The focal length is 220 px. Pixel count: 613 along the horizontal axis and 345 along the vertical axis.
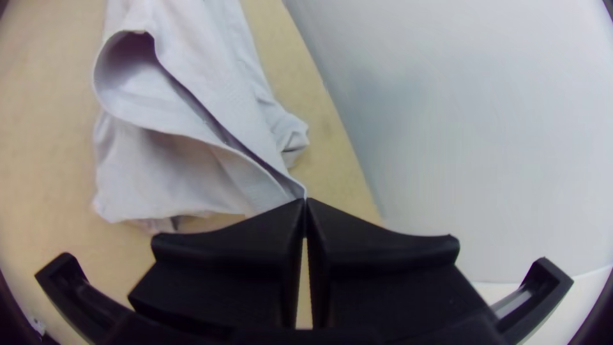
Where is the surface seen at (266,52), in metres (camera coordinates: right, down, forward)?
(-0.063, -0.146, 0.316)

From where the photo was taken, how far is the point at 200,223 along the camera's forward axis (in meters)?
0.20

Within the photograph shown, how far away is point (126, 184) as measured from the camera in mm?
158

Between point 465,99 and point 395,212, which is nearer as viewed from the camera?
point 465,99

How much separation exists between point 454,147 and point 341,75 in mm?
301

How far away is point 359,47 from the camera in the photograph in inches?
16.87

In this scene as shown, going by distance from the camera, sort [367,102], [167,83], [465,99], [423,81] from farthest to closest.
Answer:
[367,102] → [423,81] → [465,99] → [167,83]

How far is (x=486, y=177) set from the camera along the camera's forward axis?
1.124 ft

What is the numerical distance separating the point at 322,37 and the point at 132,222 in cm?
50.9

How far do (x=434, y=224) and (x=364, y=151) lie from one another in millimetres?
278

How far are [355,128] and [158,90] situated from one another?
1.458ft

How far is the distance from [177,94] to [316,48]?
0.40m

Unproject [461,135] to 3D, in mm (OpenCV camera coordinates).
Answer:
(307, -21, 358)

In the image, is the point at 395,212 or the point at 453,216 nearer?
the point at 453,216

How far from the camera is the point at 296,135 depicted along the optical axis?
26.8 centimetres

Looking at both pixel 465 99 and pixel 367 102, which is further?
pixel 367 102

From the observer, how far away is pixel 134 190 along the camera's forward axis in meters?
0.16

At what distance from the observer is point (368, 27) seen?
39.1 cm

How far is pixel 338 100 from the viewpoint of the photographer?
0.53 metres

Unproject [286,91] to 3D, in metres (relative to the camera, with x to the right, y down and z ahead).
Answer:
(-0.032, -0.085, 0.330)

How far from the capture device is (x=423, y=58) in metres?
0.35

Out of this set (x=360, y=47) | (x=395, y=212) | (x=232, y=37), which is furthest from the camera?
(x=395, y=212)

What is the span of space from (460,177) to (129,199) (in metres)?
0.56
